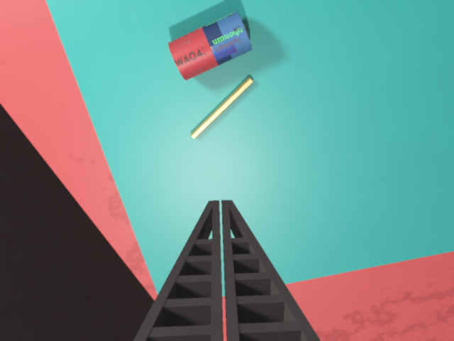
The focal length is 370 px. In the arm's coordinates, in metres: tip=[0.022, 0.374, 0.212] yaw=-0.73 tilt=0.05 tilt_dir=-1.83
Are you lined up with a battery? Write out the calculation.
Battery: at (210, 45)
Where the gripper would land: (211, 86)
Error right in the image ≈ 0.000 m
Error up in the image ≈ 0.039 m
Image right, in the arm's axes = (cos(yaw), sin(yaw)) = (cos(-0.73), sin(-0.73)) = (0.745, -0.667)
Image up, in the arm's axes = (-sin(yaw), cos(yaw)) = (0.667, 0.745)
Move = error right × image right + error up × image up = 0.000 × (0.745, -0.667) + 0.039 × (0.667, 0.745) = (0.026, 0.029) m
Goal = tip + move = (0.022, 0.374) + (0.026, 0.029) = (0.048, 0.403) m
Distance to move = √(0.026² + 0.029²) = 0.039 m
Lined up (within 0.02 m)? 0.039 ≥ 0.02, so no
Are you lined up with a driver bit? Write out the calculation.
Driver bit: at (222, 107)
Where the gripper would land: (211, 86)
Error right in the image ≈ 0.009 m
Error up in the image ≈ -0.019 m
Image right, in the arm's axes = (cos(yaw), sin(yaw)) = (cos(-0.73), sin(-0.73)) = (0.745, -0.667)
Image up, in the arm's axes = (-sin(yaw), cos(yaw)) = (0.667, 0.745)
Move = error right × image right + error up × image up = 0.009 × (0.745, -0.667) + (-0.019) × (0.667, 0.745) = (-0.006, -0.020) m
Goal = tip + move = (0.022, 0.374) + (-0.006, -0.020) = (0.016, 0.354) m
Distance to move = √((-0.006)² + (-0.020)²) = 0.021 m
Lined up (within 0.02 m)? 0.021 ≥ 0.02, so no
